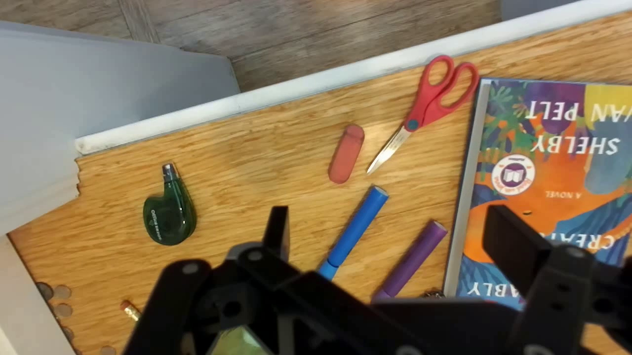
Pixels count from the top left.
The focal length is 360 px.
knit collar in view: no
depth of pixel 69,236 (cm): 39.4
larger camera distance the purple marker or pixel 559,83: purple marker
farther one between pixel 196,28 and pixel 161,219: pixel 196,28
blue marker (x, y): 358,227
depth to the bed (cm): not found
